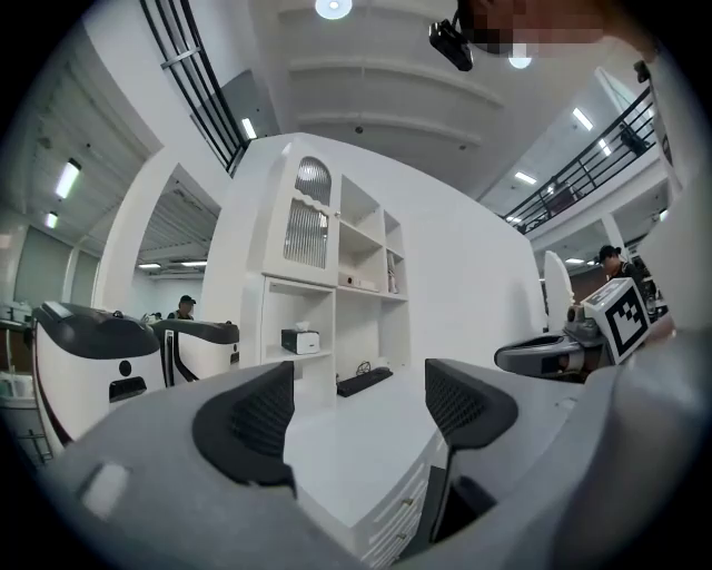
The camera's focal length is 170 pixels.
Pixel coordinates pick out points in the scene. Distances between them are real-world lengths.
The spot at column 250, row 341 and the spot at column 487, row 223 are 2.42 metres apart.
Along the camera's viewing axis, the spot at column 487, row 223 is 1.66 metres out.
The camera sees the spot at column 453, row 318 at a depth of 1.30 metres.
